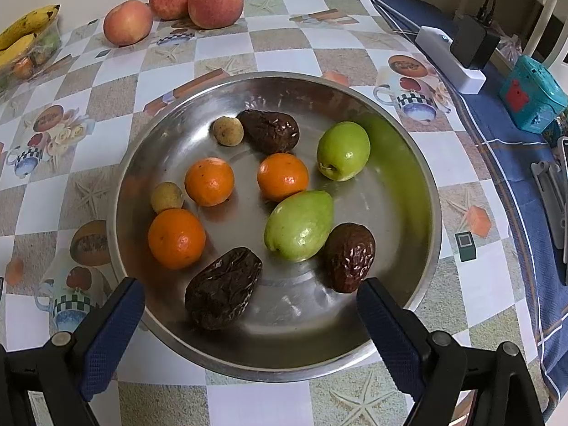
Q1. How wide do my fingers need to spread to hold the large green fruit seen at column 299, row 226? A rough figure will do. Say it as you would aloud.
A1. Four centimetres

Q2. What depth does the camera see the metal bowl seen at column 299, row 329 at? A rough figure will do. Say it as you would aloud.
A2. Sixteen centimetres

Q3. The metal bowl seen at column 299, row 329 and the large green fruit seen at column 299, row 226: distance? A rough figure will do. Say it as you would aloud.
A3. Seven centimetres

